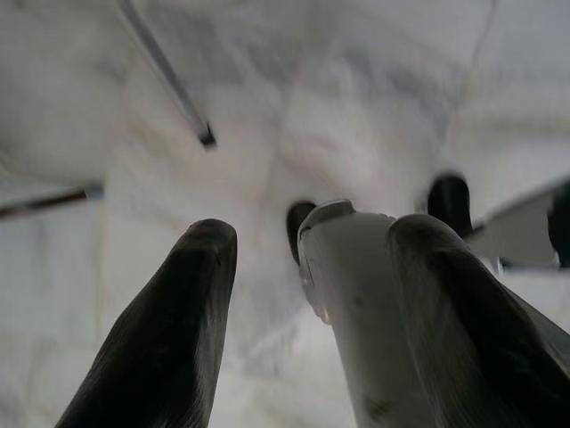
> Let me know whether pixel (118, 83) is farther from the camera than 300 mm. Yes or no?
yes
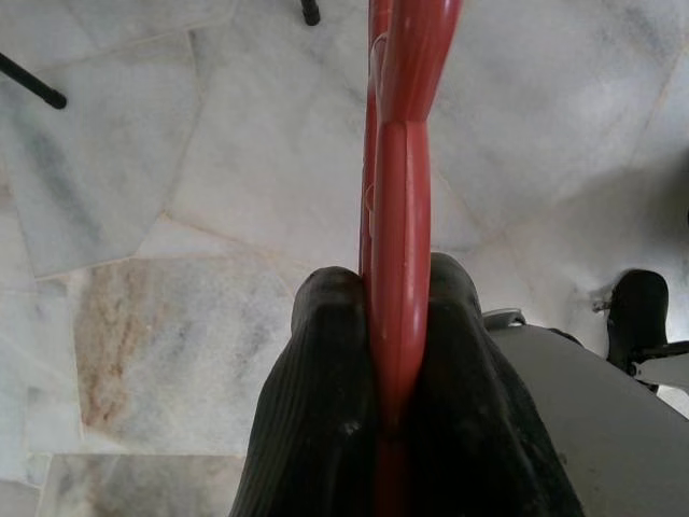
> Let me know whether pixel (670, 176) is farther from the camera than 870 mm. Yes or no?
no
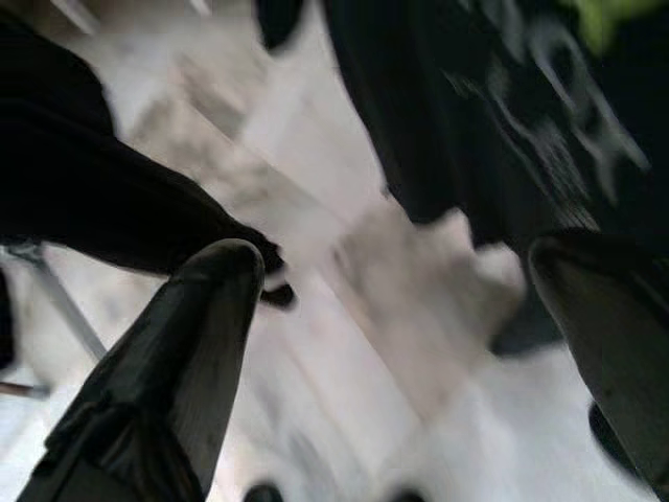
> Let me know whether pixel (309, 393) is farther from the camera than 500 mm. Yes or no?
yes
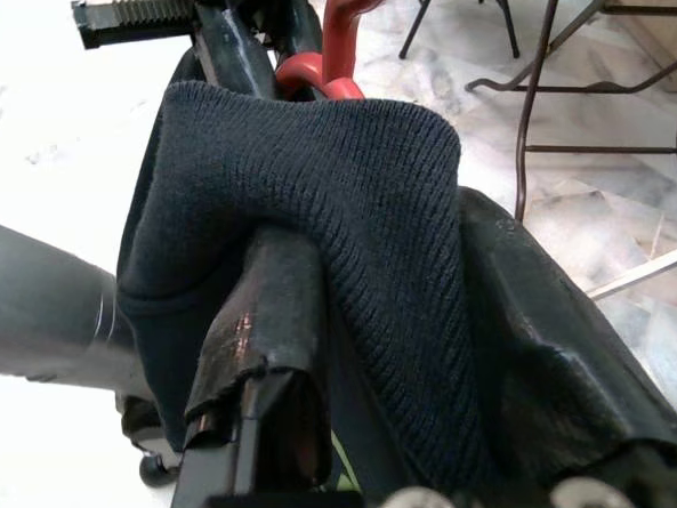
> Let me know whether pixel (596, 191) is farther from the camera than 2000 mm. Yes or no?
no
